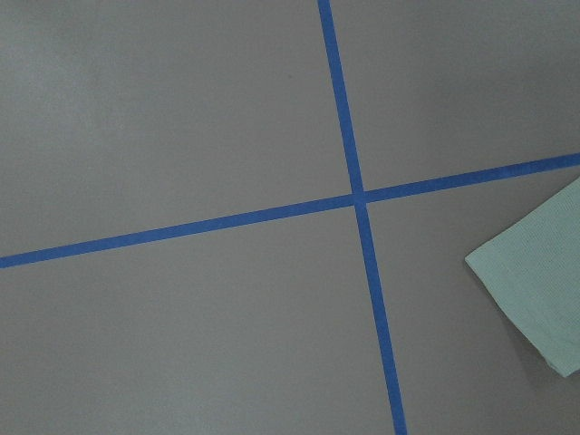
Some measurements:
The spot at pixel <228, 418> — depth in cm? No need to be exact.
36 cm
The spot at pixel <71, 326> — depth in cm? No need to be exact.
38 cm
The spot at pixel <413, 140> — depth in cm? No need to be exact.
35 cm
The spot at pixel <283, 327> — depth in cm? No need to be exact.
36 cm
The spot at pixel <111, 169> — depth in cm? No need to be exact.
38 cm
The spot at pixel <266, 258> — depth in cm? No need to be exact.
36 cm
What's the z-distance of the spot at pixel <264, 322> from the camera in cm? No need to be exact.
36 cm
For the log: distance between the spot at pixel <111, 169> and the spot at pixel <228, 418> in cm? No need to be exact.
24 cm
